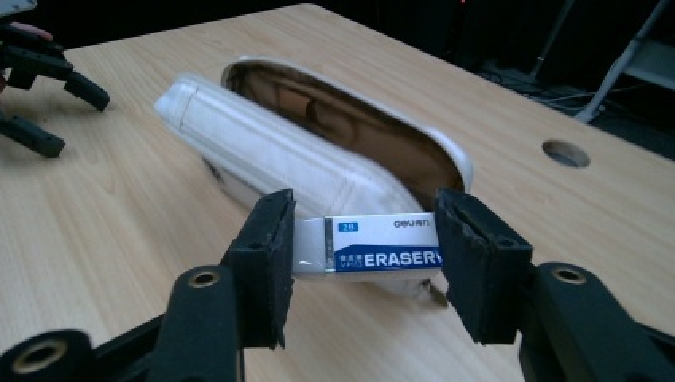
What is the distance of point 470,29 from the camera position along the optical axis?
1780 mm

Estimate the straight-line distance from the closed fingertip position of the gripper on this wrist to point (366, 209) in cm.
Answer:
5.5

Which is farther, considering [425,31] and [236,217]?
[425,31]

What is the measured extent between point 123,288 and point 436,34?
182.8 centimetres

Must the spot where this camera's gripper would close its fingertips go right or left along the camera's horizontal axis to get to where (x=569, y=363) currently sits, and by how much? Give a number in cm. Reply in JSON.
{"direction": "right", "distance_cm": 2.6}

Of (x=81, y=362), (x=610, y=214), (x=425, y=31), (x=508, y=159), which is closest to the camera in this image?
(x=81, y=362)

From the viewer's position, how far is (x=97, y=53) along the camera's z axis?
0.47 m

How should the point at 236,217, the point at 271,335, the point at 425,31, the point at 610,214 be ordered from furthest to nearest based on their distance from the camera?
the point at 425,31 → the point at 610,214 → the point at 236,217 → the point at 271,335

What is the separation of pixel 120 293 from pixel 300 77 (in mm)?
189

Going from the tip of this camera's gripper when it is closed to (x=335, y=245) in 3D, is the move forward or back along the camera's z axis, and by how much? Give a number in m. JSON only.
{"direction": "back", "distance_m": 0.021}

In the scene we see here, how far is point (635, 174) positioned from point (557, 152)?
2.92 inches

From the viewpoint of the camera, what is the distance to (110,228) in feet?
0.86

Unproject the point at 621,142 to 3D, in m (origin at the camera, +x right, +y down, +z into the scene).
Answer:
(0.333, -0.056, 0.401)

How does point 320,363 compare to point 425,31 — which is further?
point 425,31

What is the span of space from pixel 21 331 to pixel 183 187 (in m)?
0.14

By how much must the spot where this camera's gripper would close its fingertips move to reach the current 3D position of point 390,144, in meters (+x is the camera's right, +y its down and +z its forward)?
(0.027, -0.037, 0.116)

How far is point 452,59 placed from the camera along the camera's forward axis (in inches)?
72.20

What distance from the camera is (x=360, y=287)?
243mm

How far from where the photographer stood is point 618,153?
1.258 ft

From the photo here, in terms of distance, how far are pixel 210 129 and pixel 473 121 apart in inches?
12.57

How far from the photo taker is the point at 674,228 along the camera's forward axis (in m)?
0.31

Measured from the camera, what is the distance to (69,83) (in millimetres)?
347

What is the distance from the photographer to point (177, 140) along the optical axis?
1.137 feet

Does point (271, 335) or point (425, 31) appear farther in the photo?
point (425, 31)

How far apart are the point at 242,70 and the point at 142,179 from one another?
0.13 metres

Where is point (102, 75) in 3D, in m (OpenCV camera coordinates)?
(-0.293, -0.144, 0.430)

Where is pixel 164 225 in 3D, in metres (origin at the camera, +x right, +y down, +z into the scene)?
(-0.134, 0.027, 0.269)
